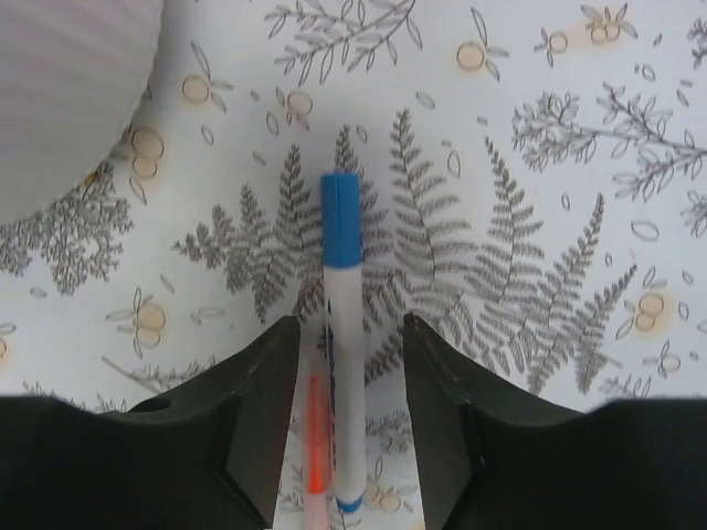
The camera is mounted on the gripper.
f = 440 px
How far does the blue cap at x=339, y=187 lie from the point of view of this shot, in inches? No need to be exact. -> 5
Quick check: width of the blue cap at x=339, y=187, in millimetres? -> 12
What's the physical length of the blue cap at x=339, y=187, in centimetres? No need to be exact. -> 3
